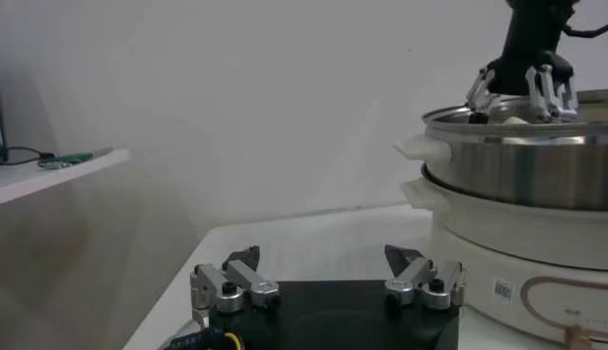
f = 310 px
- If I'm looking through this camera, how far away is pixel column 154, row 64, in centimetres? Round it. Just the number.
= 65
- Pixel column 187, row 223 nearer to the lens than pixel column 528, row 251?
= no
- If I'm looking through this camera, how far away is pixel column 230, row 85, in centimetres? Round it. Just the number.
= 66
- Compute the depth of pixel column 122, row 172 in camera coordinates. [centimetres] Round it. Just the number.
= 71
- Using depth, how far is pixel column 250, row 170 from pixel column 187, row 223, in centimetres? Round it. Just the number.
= 20
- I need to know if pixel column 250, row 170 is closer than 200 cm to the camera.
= yes
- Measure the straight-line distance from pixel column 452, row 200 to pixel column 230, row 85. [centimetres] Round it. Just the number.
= 50
